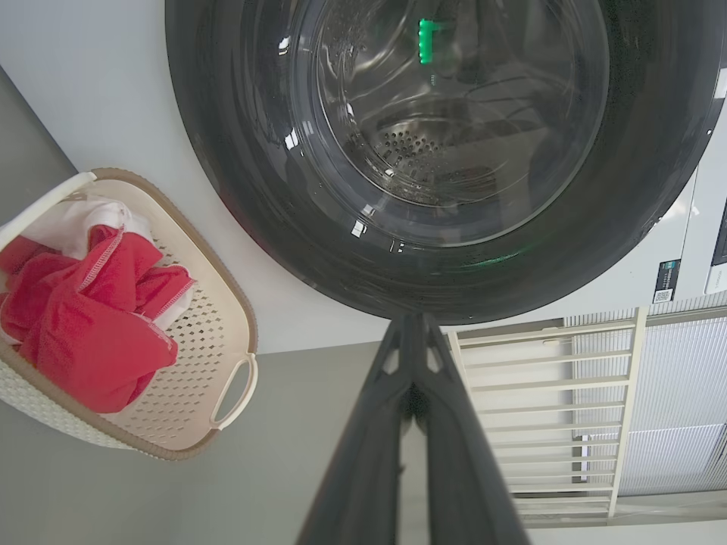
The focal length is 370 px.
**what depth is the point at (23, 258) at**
386 mm

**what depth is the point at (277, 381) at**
825 mm

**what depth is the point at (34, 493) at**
400 mm

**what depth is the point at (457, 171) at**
402 mm

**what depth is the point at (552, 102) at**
331 mm

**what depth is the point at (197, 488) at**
602 mm

